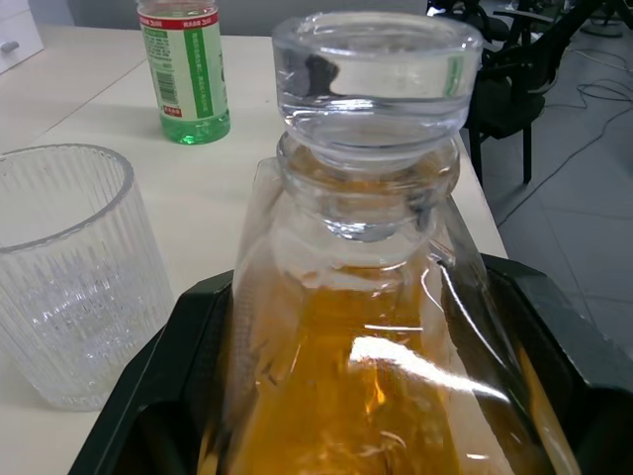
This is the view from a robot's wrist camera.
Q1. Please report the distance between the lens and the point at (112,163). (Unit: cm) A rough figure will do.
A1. 16 cm.

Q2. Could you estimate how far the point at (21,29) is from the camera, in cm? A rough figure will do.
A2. 49 cm.

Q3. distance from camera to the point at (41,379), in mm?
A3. 161 mm.

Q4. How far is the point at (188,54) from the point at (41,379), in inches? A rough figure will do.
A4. 10 in.

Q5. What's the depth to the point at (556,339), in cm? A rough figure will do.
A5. 6 cm.

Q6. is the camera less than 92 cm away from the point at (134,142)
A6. Yes.

